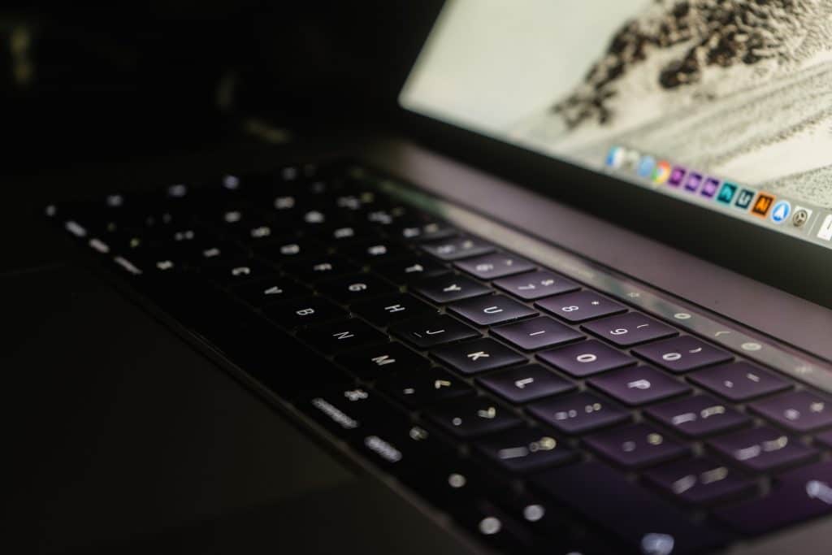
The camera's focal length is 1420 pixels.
- What distance separates the black keycap seen at 697,416 from the camera?
- ~0.293 m
- camera to the surface at 282,317 distance pls
- ~0.332 m
- quick check: the surface at 390,392 or the surface at 630,254 closer to cam?
- the surface at 390,392
- The surface at 307,250 — depth?
- ~0.372 m
- What's the as-the-crow-flies distance from the black keycap seen at 697,416 to the surface at 282,317?
- ~0.100 m
- Work out how far the surface at 307,250 is from the surface at 630,254.
- ~0.087 m
